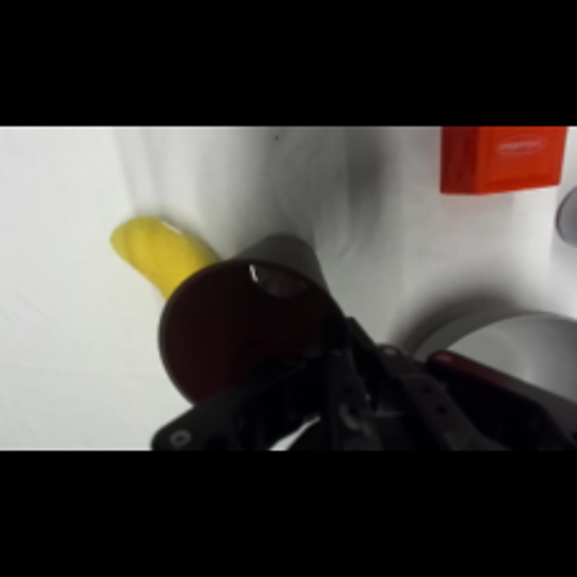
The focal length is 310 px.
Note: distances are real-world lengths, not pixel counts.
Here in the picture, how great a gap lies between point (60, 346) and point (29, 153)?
7.03 inches

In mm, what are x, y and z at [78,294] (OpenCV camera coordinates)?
(-200, 2, 295)

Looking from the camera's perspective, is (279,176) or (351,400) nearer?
(351,400)

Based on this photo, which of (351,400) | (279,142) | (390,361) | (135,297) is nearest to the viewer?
(351,400)

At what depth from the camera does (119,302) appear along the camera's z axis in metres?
0.30

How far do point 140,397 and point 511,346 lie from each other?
373mm

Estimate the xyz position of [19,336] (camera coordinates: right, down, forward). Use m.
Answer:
(-0.268, 0.044, 0.309)

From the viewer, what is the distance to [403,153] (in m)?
0.25

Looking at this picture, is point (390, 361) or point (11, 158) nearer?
point (390, 361)

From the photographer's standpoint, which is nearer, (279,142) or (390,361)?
(390,361)

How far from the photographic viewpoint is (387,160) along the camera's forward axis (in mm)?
256

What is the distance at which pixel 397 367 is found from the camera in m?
0.11

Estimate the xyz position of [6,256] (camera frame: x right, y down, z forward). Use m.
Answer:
(-0.260, -0.033, 0.286)

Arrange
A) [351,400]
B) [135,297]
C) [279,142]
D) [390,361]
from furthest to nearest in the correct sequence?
[135,297] > [279,142] > [390,361] > [351,400]

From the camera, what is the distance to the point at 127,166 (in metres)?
0.26

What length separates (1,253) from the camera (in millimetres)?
285

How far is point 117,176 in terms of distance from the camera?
264 mm

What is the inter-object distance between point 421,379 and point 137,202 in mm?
267

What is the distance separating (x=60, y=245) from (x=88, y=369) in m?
0.13

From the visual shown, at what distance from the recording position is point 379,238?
27.4cm

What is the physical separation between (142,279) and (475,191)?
0.28 meters

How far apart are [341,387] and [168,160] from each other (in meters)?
0.24

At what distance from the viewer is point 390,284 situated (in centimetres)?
28.6
